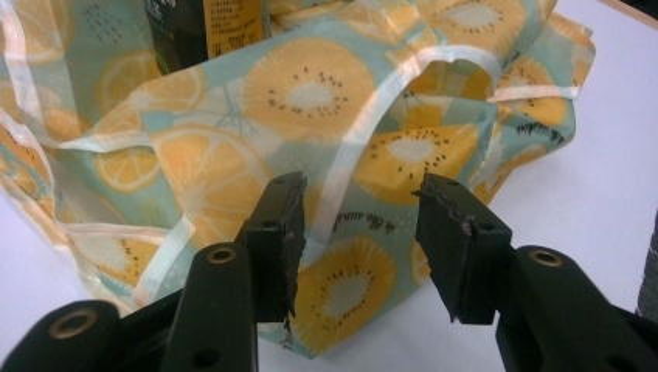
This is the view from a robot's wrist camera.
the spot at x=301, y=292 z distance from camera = 12.3 centimeters
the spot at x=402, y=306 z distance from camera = 15.8 centimeters
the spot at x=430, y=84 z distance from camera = 13.8 centimeters
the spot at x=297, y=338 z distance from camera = 12.4 centimeters
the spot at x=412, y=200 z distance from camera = 12.4 centimeters
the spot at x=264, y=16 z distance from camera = 14.1 centimeters
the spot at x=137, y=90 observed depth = 13.2 centimeters
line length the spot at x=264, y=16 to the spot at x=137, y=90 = 6.0 centimeters
